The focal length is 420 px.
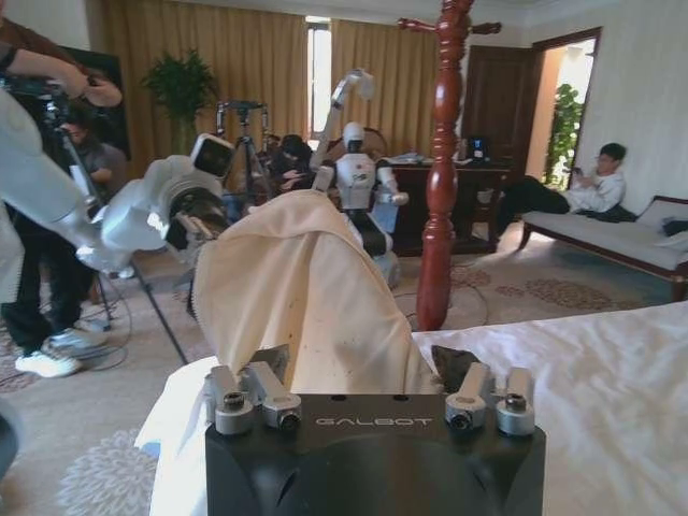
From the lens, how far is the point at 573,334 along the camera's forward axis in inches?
41.64

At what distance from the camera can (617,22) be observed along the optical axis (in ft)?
12.61

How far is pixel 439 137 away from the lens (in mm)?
1106

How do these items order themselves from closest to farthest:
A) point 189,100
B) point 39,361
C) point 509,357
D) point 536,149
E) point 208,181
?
point 208,181
point 509,357
point 39,361
point 189,100
point 536,149

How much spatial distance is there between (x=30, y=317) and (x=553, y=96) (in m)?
5.37

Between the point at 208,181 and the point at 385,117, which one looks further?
the point at 385,117

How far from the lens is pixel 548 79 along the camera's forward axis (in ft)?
15.85

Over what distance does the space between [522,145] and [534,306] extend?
3001 mm

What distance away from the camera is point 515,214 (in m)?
4.04

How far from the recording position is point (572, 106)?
443.7cm

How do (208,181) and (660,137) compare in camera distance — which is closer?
(208,181)

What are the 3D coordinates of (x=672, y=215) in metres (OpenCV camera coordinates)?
(2.666, -0.361, 3.325)

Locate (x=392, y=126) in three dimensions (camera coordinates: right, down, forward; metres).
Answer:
(0.711, -1.759, 5.497)

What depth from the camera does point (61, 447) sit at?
1.55m

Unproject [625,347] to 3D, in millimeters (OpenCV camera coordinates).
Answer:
(692, 210, 1006)

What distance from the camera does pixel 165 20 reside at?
4.45 m

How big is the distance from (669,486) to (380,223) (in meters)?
2.76

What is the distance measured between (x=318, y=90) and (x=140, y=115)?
6.832ft

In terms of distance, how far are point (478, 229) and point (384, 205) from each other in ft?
5.25

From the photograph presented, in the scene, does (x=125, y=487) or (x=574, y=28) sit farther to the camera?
(x=574, y=28)

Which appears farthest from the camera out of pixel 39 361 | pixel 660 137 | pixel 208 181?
pixel 660 137

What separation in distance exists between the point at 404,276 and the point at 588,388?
2.46m

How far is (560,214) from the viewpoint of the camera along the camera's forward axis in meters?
3.92
